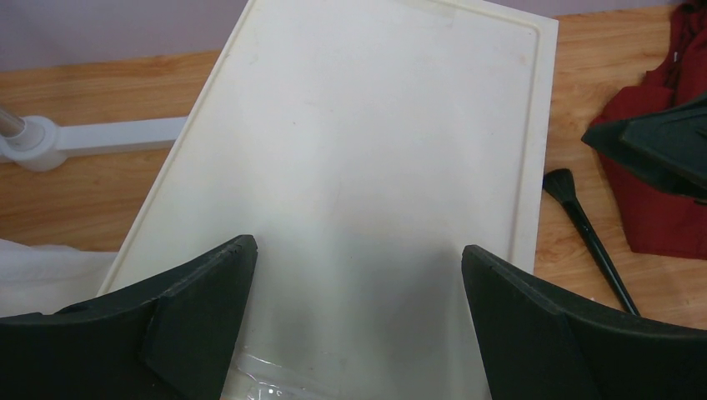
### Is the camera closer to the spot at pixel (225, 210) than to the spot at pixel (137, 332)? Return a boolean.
False

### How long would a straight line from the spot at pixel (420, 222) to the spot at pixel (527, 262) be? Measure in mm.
48 millimetres

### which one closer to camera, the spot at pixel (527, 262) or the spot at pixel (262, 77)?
The spot at pixel (527, 262)

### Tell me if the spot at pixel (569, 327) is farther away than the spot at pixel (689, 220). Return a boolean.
False

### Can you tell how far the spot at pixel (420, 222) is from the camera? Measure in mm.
158 millimetres

